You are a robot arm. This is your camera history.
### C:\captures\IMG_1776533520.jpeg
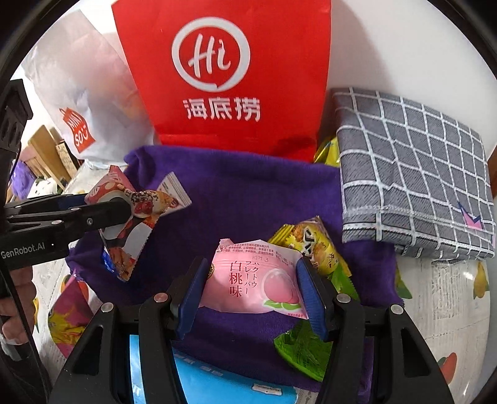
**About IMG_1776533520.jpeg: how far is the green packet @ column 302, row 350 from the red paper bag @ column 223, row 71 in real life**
24 centimeters

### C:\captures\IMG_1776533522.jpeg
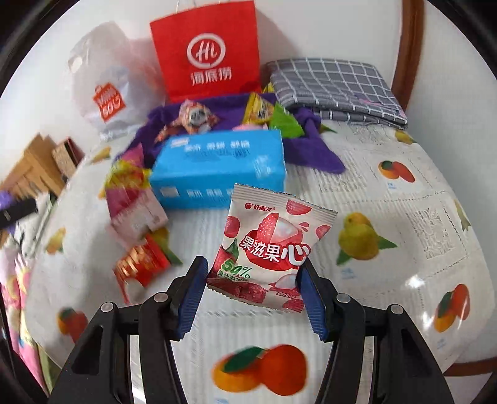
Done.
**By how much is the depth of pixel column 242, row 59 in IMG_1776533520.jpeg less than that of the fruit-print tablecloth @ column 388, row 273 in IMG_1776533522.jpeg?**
3 centimeters

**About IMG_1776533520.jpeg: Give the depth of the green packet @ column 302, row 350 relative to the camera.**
10 centimeters

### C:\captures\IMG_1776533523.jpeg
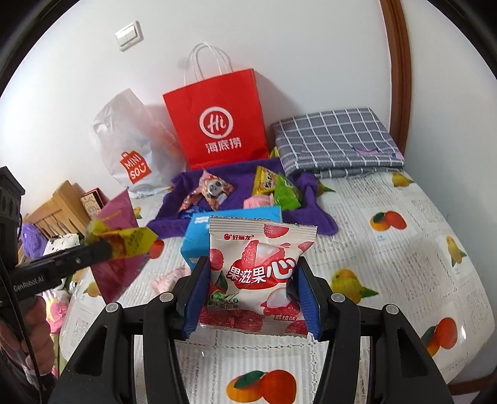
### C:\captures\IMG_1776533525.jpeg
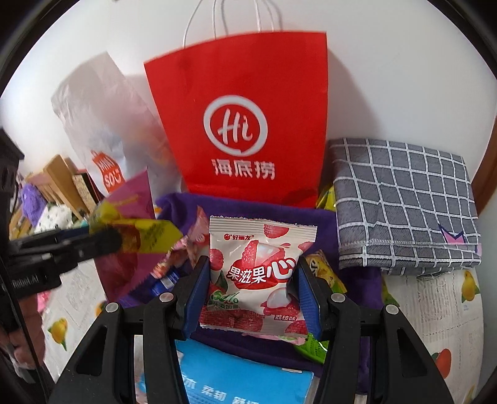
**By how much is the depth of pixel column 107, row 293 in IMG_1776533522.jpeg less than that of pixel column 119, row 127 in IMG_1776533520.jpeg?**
5 centimeters

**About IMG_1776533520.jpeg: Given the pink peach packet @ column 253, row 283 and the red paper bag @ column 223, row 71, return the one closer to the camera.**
the pink peach packet

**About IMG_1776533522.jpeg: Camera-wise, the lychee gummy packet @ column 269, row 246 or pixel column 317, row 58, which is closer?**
the lychee gummy packet @ column 269, row 246

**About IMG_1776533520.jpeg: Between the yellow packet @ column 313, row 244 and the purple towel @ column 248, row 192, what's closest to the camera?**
the yellow packet

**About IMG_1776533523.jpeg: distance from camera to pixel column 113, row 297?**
14 centimeters

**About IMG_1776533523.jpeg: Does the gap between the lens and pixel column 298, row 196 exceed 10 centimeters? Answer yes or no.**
yes

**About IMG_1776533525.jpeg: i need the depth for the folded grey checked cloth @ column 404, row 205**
23 centimeters

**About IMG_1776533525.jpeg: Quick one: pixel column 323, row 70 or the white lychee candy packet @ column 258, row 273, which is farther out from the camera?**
pixel column 323, row 70

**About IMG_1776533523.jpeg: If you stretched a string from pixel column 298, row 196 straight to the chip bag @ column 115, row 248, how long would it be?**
29 centimeters

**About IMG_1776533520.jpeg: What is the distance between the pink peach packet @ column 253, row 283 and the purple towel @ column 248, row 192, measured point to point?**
14 centimeters

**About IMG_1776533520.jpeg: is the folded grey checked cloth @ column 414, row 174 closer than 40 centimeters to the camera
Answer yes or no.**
yes

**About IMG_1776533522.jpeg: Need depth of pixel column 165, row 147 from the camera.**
23 centimeters

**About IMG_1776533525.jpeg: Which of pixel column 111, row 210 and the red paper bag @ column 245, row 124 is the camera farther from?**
the red paper bag @ column 245, row 124

